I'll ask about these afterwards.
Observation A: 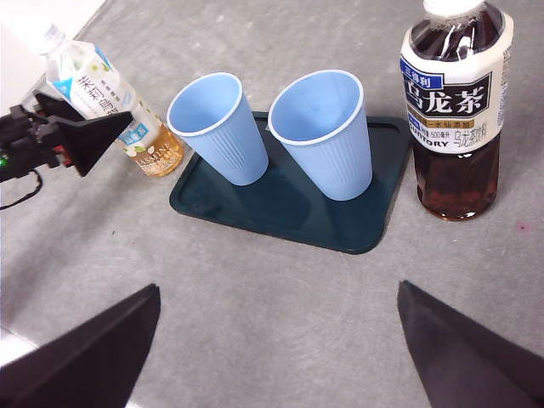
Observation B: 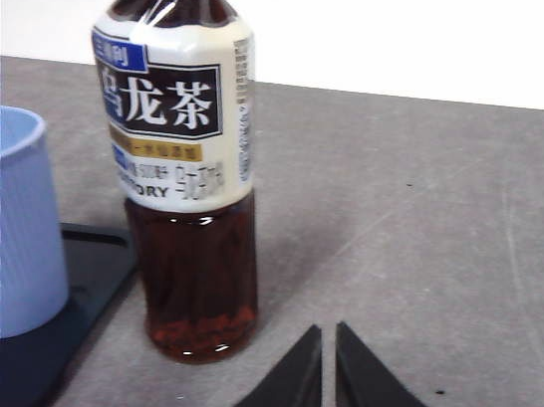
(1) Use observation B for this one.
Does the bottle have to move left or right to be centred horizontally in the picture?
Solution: right
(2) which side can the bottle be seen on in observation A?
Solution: right
